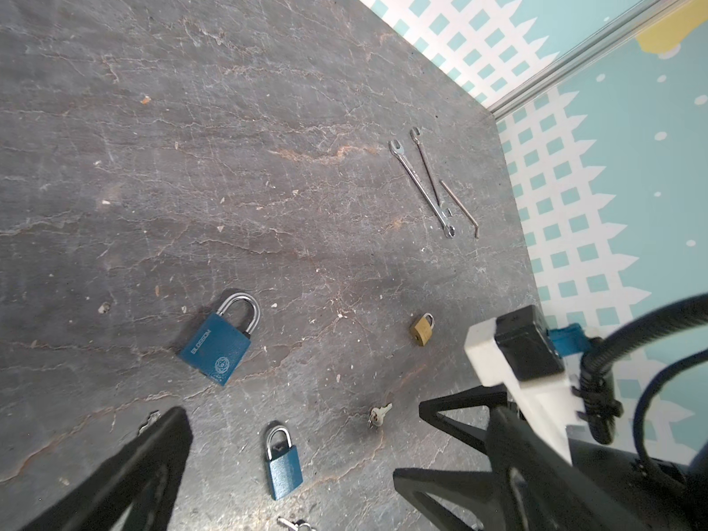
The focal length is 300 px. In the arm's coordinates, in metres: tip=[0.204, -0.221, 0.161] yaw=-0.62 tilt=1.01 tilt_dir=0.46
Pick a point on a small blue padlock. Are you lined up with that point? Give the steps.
Small blue padlock: at (213, 352)
Spot straight below the gripper: (201, 402)
Gap right in the picture ≈ 0.000 m
Gap up in the picture ≈ 0.031 m
Picture right, in the arm's axes = (cos(yaw), sin(yaw)) = (cos(-0.62), sin(-0.62)) = (0.814, -0.581)
Picture up, in the arm's axes = (-sin(yaw), cos(yaw)) = (0.581, 0.814)
Move = gap right × picture right + gap up × picture up = 0.000 × (0.814, -0.581) + 0.031 × (0.581, 0.814) = (0.018, 0.025) m
Goal = tip + move = (0.204, -0.221) + (0.018, 0.025) = (0.222, -0.196) m
Distance to move = √(0.018² + 0.025²) = 0.031 m
Lined up (within 0.02 m)? 0.031 ≥ 0.02, so no
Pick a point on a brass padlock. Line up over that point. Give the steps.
Brass padlock: at (423, 328)
Spot straight below the gripper: (201, 402)
Gap right in the picture ≈ 0.239 m
Gap up in the picture ≈ 0.068 m
Picture right, in the arm's axes = (cos(yaw), sin(yaw)) = (cos(-0.62), sin(-0.62)) = (0.814, -0.581)
Picture up, in the arm's axes = (-sin(yaw), cos(yaw)) = (0.581, 0.814)
Move = gap right × picture right + gap up × picture up = 0.239 × (0.814, -0.581) + 0.068 × (0.581, 0.814) = (0.234, -0.084) m
Goal = tip + move = (0.204, -0.221) + (0.234, -0.084) = (0.438, -0.305) m
Distance to move = √(0.234² + (-0.084)²) = 0.249 m
Lined up already (within 0.02 m)? 0.249 ≥ 0.02, so no
